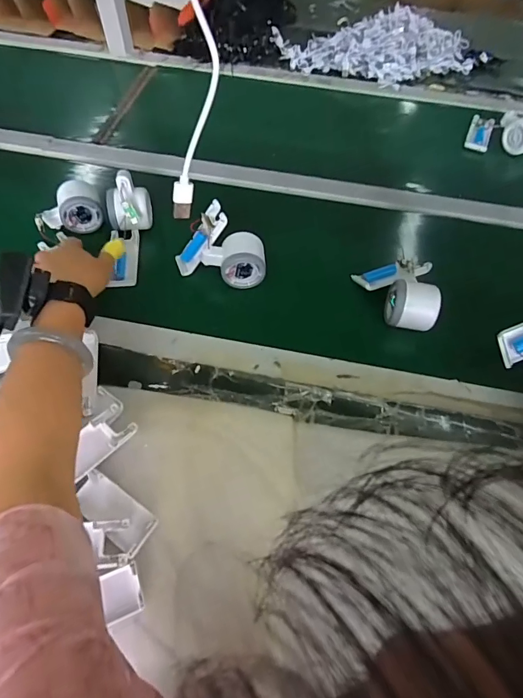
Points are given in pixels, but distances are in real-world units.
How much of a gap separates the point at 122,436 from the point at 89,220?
0.34m

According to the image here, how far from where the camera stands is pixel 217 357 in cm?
49.0

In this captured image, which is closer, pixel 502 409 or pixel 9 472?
pixel 9 472

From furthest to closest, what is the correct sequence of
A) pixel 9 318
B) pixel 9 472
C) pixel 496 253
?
pixel 496 253 > pixel 9 318 > pixel 9 472

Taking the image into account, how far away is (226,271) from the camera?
1.725 feet

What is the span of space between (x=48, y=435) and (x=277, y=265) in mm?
388

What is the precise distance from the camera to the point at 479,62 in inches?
33.96

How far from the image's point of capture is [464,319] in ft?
2.63

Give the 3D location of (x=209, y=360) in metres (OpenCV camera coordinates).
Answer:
(-0.063, 0.014, 0.489)

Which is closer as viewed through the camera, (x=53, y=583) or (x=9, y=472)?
(x=53, y=583)

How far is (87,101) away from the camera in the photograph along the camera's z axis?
4.109 ft

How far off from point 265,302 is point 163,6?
758 millimetres

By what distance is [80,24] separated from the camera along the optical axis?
886mm

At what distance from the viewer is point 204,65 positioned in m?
0.85

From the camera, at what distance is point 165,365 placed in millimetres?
479

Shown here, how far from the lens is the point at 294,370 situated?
1.582 ft

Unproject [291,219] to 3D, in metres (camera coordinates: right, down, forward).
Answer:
(0.047, -0.199, 0.614)

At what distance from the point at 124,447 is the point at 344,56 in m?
0.87

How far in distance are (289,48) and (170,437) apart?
2.896ft

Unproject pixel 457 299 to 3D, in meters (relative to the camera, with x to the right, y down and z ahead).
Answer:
(0.388, -0.099, 0.793)

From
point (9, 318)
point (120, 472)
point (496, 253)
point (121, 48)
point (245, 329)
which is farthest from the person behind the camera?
point (121, 48)

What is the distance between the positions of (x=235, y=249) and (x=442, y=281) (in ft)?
1.54
